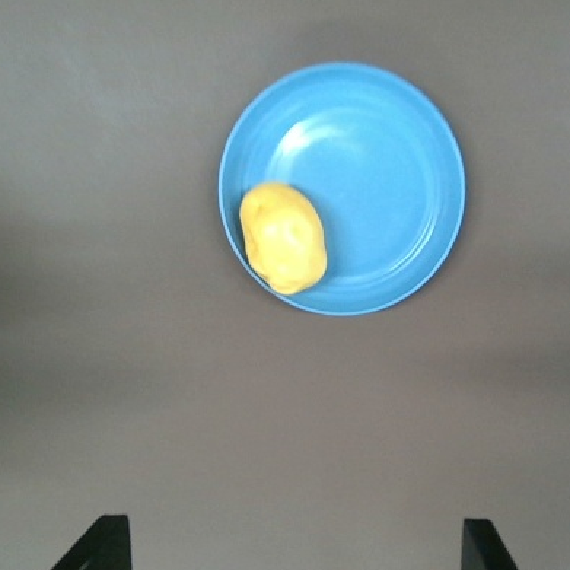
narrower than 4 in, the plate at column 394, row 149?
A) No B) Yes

A

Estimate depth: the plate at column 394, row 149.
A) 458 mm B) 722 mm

A

